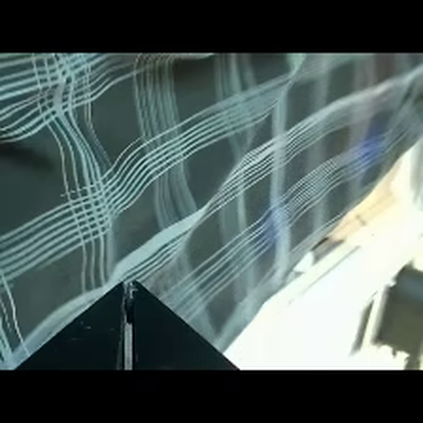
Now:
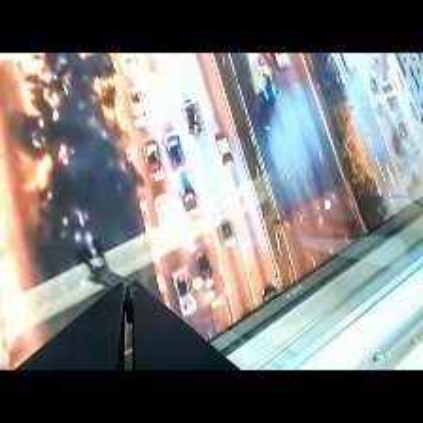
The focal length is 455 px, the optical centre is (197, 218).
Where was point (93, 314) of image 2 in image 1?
on the gripper
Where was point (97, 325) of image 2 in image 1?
on the gripper
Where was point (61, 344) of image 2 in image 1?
on the gripper
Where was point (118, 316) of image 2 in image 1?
on the gripper
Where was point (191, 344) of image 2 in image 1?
on the gripper
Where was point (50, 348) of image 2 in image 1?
on the gripper
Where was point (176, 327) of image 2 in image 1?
on the gripper
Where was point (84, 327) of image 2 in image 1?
on the gripper
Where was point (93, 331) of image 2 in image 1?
on the gripper
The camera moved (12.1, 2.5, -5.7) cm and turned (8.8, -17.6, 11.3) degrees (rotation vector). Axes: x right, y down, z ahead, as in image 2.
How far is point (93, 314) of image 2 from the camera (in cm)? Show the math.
Match in image 1: it moves with the camera, so can't triangulate
Depth by eye: about 12.8 cm
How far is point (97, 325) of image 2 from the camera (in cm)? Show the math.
Match in image 1: it moves with the camera, so can't triangulate
Depth by eye: about 12.1 cm
